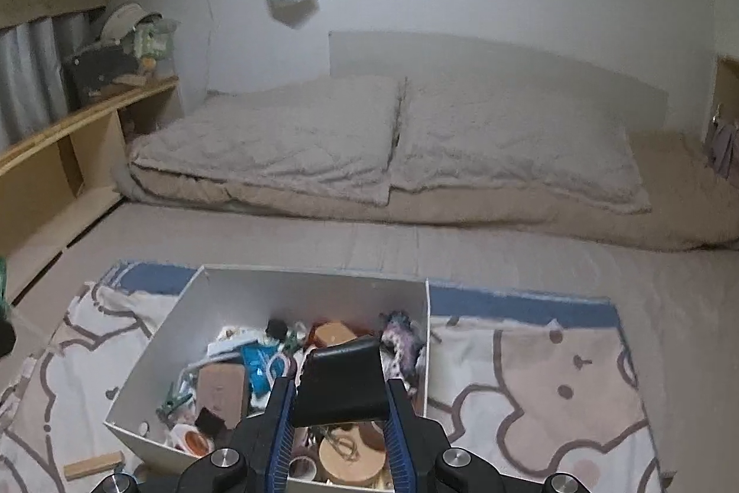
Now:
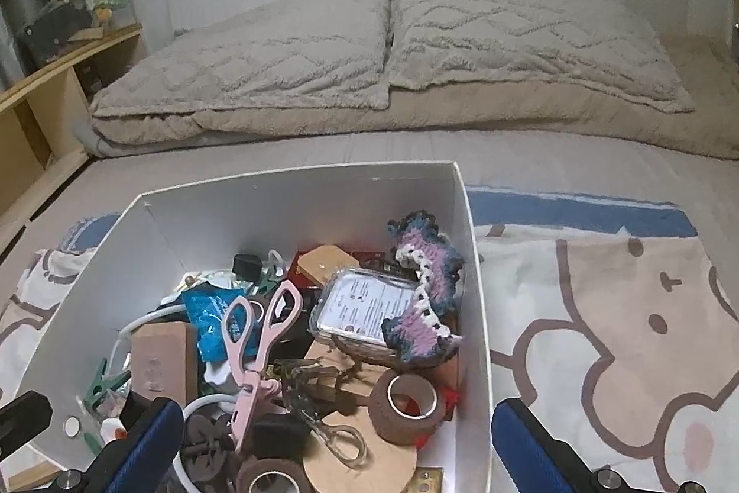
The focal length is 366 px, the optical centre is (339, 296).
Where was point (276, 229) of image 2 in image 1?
[299, 306]
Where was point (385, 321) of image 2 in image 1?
hidden
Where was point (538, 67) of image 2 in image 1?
[514, 175]
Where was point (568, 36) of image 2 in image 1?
[544, 148]
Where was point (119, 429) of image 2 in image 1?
[191, 431]
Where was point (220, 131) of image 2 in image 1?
[246, 202]
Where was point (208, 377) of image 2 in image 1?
[253, 403]
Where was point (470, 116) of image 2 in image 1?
[452, 217]
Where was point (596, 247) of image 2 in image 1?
[524, 336]
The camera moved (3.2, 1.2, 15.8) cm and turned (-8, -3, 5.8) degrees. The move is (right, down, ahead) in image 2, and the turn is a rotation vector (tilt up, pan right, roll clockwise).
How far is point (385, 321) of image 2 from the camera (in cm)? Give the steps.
In image 1: hidden, so can't triangulate
Depth ~ 22.8 cm
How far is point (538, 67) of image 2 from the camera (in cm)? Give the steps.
In image 1: (514, 175)
Lens distortion: too large to triangulate
Depth ~ 50.2 cm
